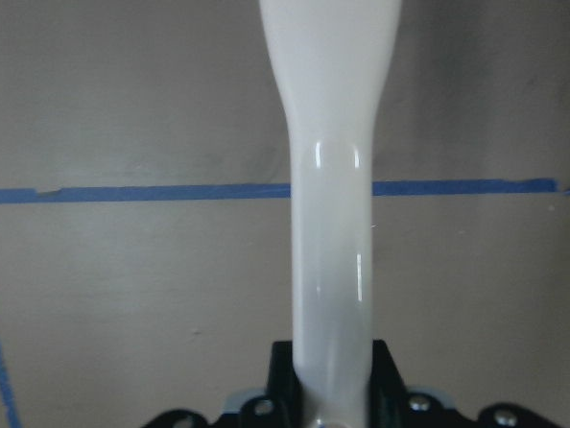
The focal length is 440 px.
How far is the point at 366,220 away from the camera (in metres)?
0.128

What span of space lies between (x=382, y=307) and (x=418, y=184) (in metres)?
0.097

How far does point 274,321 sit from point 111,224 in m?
0.135

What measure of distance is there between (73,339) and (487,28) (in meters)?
0.354

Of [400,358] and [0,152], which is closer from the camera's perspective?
[0,152]

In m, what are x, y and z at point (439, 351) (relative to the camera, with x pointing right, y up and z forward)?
(0.119, -0.106, 0.340)

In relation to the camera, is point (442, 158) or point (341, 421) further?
point (442, 158)

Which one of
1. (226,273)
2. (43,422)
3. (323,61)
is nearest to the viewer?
(323,61)

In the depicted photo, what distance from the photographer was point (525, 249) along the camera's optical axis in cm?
30.8

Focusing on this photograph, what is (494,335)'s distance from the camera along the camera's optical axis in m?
0.334

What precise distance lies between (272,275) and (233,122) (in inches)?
4.38

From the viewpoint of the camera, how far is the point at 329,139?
12.3 centimetres

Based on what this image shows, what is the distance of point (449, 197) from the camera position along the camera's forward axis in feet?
0.966

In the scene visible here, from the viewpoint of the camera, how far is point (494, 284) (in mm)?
318

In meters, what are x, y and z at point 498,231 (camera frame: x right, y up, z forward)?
(0.148, -0.012, 0.303)

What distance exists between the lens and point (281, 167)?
28.8 cm

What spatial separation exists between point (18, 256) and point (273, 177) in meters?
0.186

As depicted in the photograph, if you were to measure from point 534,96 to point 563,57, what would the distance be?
1.07 inches

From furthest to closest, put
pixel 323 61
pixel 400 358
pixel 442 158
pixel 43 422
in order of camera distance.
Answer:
pixel 43 422 → pixel 400 358 → pixel 442 158 → pixel 323 61

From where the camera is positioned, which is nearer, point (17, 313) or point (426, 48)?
point (426, 48)

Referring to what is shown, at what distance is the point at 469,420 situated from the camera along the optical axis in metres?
0.114

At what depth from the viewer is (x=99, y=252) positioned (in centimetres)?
31.3

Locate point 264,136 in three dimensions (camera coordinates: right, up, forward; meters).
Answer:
(-0.013, 0.049, 0.281)
